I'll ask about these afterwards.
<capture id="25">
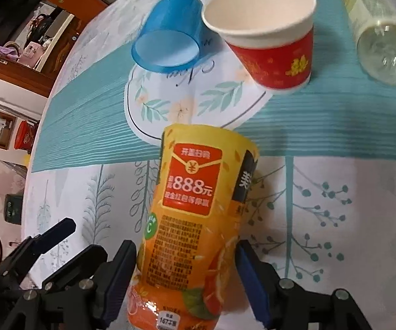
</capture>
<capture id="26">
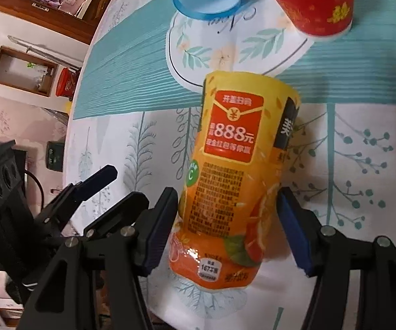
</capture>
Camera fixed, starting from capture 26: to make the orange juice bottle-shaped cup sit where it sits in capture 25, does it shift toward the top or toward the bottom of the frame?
toward the bottom
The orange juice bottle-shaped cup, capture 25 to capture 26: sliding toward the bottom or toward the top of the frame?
toward the top
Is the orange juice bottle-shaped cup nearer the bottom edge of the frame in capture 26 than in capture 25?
no
